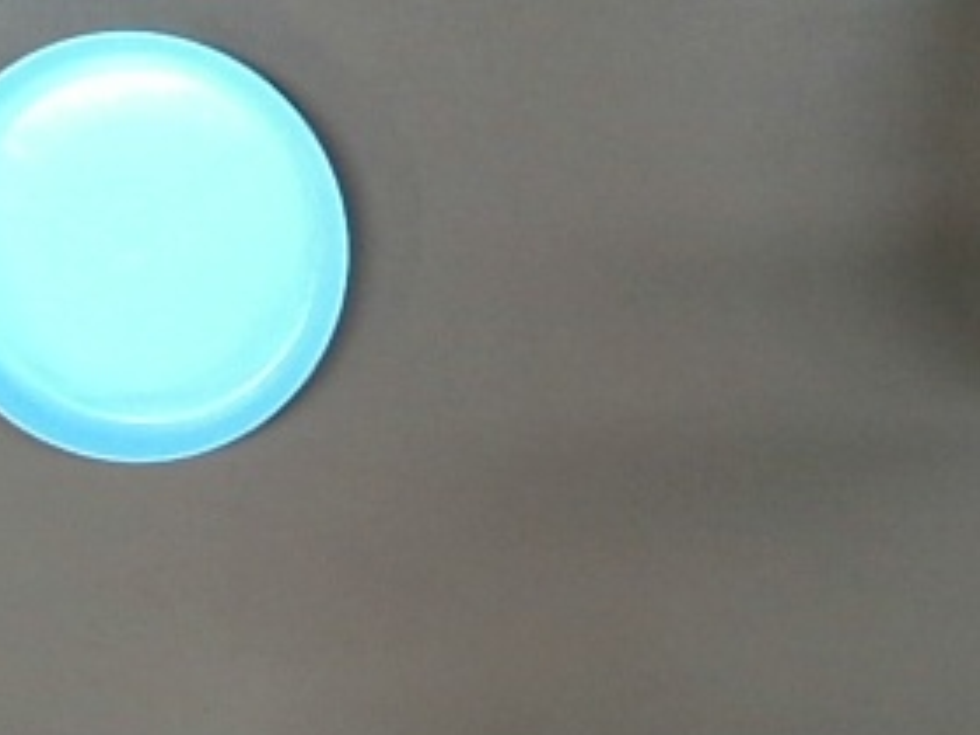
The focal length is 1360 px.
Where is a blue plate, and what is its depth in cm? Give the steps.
Position in the image: (134, 218)
Endpoints: (133, 33), (133, 460)
Apparent span = 460 - 33 = 427 px
Actual span: about 18.5 cm
Depth = focal length * actual span / apparent span = 1360 * 18.5 / 427 = 58.9 cm
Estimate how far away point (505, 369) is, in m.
0.609
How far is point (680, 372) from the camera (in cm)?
60.9
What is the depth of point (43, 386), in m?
0.606
